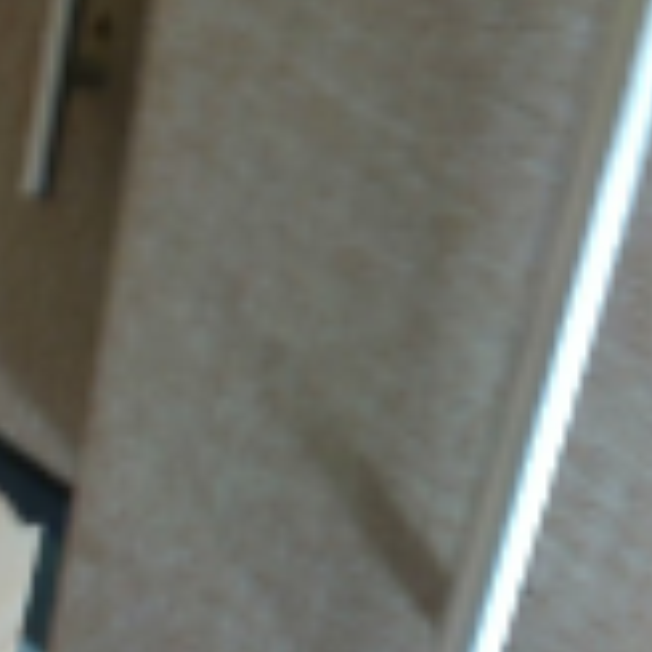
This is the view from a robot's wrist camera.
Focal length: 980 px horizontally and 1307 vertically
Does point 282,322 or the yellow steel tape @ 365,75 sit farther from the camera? yellow steel tape not visible
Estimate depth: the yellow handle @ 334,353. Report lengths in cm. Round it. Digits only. no yellow handle in view
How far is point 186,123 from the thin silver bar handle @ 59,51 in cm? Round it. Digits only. 19
